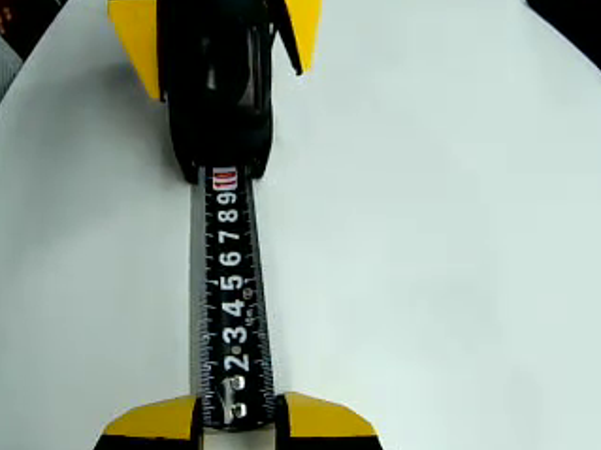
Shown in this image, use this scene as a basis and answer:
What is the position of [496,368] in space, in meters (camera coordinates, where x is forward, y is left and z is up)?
(0.146, -0.083, -0.060)

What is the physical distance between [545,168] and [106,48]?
31.5 cm

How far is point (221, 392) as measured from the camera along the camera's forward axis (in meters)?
0.12

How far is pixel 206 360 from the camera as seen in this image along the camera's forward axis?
123mm

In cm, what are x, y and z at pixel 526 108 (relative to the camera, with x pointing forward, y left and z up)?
(25.1, -16.9, 8.1)

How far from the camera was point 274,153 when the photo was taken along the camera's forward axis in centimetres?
19.7

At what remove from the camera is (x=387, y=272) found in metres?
0.17

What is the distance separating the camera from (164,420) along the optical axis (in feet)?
0.28

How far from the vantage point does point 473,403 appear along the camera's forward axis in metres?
0.14

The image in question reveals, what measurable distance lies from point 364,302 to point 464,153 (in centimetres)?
11.3

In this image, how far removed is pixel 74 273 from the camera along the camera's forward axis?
0.15 meters

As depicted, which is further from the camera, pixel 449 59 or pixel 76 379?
pixel 449 59

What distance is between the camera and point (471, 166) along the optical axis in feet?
0.68

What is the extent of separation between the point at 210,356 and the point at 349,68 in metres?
0.20

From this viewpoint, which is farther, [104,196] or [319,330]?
[104,196]

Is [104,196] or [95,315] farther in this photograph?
[104,196]

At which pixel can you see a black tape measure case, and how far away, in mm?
(213, 81), 146 mm

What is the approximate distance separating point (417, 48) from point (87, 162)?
9.55 inches
